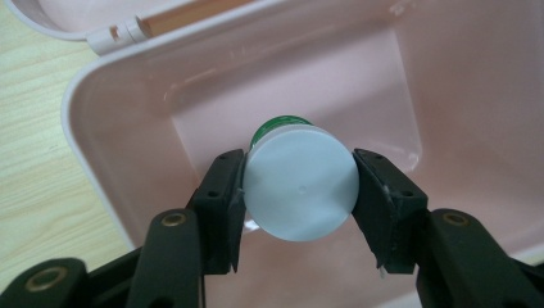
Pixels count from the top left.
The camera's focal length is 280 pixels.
From the camera's point of view, is the small bottle at pixel (299,191) or the open pink box at pixel (449,82) farther away?
[A] the open pink box
[B] the small bottle
=> A
From the camera's point of view, is the spot at pixel (161,122) or the spot at pixel (231,190) farther away?
[A] the spot at pixel (231,190)
[B] the spot at pixel (161,122)
=> B
From the camera's point of view, is the spot at pixel (312,234) or the spot at pixel (413,154) farther away?
[A] the spot at pixel (312,234)
[B] the spot at pixel (413,154)
=> B
From the camera's point of view, is the spot at pixel (116,293) or the spot at pixel (409,90) farther away?
[A] the spot at pixel (409,90)
[B] the spot at pixel (116,293)
=> A
